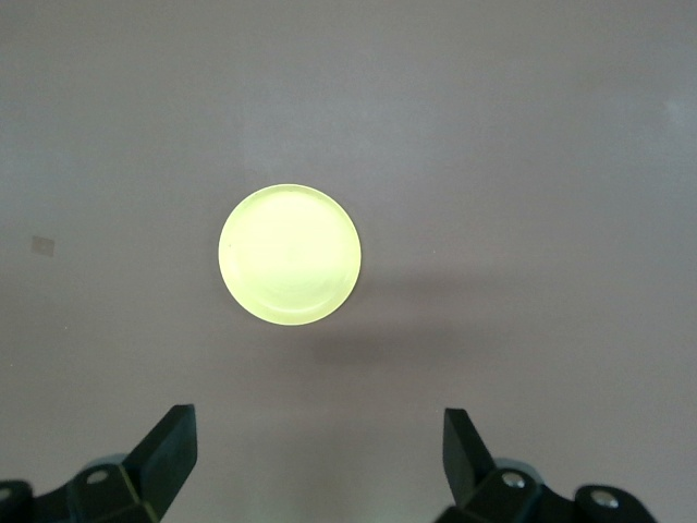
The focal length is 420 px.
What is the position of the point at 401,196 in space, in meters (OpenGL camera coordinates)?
(0.066, 0.088, -0.557)

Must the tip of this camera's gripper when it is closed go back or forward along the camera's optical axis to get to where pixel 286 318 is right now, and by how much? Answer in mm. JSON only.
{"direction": "forward", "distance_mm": 405}

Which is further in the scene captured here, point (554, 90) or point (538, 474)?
point (538, 474)

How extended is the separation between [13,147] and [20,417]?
0.380m

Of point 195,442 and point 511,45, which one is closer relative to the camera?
point 195,442

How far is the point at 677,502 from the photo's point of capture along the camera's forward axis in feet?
1.991

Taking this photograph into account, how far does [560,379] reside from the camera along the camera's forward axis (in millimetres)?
586

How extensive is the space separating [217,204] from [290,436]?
1.120ft

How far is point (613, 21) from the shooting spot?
52.6cm

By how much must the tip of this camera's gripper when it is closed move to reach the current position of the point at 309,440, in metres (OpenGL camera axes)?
(-0.049, -0.195, -0.439)

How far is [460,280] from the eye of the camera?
0.571 m

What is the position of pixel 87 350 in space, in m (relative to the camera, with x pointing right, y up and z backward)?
(-0.371, -0.123, -0.588)

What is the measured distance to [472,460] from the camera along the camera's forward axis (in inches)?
4.50

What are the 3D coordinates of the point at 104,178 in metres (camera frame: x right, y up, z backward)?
(-0.329, 0.113, -0.556)

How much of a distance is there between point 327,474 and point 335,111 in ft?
1.663

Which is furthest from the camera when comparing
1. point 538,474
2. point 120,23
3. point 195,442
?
point 538,474

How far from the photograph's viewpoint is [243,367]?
590 millimetres

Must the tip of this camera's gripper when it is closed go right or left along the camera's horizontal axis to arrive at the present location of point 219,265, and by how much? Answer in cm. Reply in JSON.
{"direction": "left", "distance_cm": 16.8}

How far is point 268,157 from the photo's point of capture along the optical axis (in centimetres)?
55.1

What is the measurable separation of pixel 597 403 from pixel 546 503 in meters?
0.591

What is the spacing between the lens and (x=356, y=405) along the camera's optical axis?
1.951 feet

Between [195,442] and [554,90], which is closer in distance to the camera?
[195,442]

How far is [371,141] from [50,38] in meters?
0.429

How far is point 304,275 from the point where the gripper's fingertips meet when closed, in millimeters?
410

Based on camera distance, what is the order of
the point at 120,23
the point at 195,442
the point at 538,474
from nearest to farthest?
the point at 195,442, the point at 120,23, the point at 538,474

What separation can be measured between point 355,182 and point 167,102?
0.265 metres

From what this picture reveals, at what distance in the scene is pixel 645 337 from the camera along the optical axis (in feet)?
1.895
